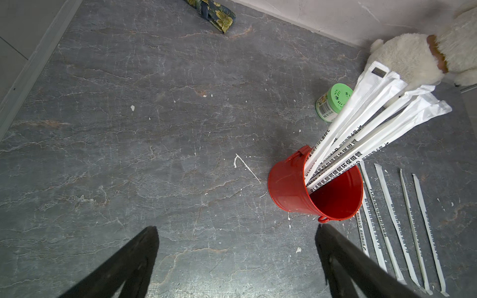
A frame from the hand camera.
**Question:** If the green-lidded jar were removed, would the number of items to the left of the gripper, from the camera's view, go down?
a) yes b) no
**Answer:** b)

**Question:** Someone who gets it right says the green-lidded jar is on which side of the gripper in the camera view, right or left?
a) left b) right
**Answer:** b)

